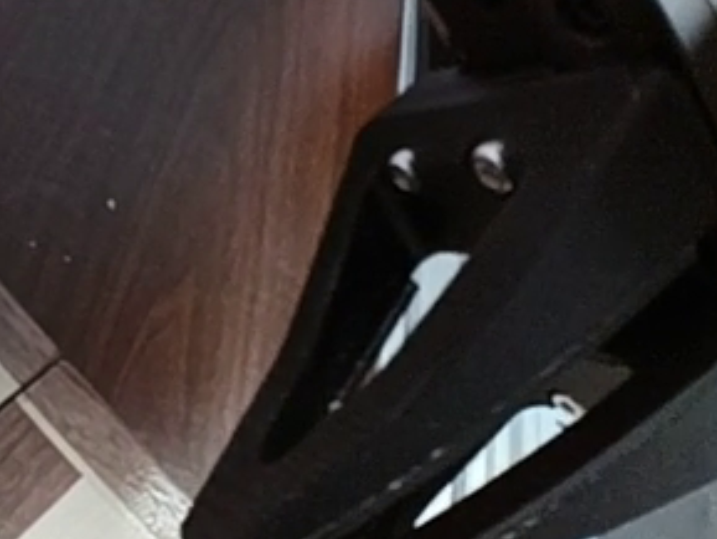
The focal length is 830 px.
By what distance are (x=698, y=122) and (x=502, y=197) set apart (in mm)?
34

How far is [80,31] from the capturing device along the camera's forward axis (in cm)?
31.5

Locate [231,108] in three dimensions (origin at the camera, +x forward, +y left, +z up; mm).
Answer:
(349, 54, 69)

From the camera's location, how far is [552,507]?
0.100m

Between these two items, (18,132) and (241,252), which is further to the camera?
(241,252)

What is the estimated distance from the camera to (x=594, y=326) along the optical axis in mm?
93

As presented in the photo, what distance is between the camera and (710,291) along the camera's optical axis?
0.108 metres

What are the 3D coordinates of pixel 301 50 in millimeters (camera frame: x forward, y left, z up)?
(398, 27, 107)

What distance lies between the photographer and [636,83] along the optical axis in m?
0.091

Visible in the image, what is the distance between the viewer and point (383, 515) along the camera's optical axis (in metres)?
0.105

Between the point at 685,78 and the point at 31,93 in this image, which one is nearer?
the point at 685,78

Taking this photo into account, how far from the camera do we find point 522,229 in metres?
0.095

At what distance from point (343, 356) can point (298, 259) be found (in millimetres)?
214

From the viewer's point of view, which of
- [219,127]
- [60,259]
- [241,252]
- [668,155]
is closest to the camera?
[668,155]

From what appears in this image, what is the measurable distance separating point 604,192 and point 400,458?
37 mm

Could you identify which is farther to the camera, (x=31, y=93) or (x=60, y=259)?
(x=31, y=93)

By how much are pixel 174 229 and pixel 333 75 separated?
0.470ft

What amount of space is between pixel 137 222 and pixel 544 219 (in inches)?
8.75

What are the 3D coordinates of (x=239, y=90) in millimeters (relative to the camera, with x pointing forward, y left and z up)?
(356, 52, 78)

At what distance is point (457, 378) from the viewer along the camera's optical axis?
9.2 centimetres

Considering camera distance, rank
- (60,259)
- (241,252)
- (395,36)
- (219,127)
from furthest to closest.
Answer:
1. (395,36)
2. (219,127)
3. (241,252)
4. (60,259)

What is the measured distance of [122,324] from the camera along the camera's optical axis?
26.8cm

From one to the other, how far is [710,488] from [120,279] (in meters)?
0.346
